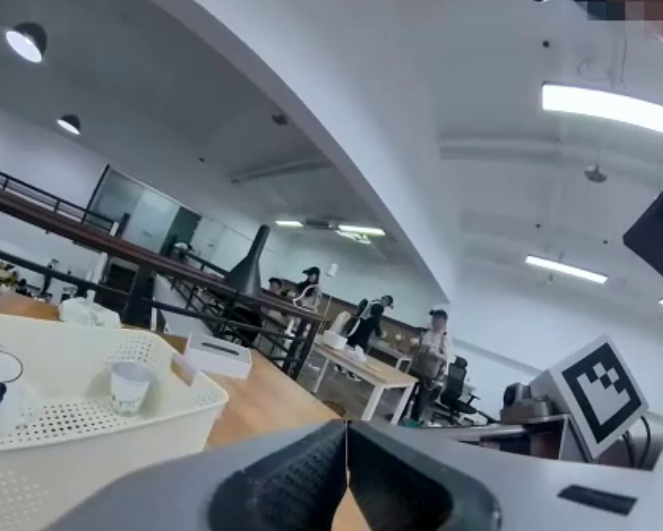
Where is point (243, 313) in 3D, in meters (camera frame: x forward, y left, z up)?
(3.164, 1.226, -0.649)

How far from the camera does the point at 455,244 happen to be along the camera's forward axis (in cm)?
394.1

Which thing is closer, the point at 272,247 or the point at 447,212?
the point at 447,212

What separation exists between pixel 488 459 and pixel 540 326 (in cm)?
494.4

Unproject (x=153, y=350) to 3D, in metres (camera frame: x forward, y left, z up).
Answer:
(0.382, 0.346, -0.152)

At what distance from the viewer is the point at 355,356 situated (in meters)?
1.993

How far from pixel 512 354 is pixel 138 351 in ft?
15.997

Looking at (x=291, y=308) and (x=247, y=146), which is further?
(x=247, y=146)

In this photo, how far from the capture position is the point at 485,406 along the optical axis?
3.270 m

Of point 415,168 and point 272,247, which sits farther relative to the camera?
point 272,247

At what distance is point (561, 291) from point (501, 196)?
2.252m

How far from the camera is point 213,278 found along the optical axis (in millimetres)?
1222

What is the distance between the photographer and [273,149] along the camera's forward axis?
4.346 metres

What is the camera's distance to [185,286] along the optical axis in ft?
14.142

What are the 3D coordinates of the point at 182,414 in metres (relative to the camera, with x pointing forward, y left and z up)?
(0.222, 0.181, -0.170)

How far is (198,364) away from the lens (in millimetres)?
627

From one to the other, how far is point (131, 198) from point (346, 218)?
5.281 metres

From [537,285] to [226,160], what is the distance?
7053 mm

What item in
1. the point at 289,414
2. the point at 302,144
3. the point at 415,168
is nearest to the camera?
the point at 289,414

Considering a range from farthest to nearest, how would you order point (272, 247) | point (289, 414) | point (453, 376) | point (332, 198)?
point (272, 247) > point (332, 198) > point (453, 376) > point (289, 414)

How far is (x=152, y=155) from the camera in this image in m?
4.501

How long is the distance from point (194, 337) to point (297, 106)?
1.452 meters

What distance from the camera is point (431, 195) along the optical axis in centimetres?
293.1
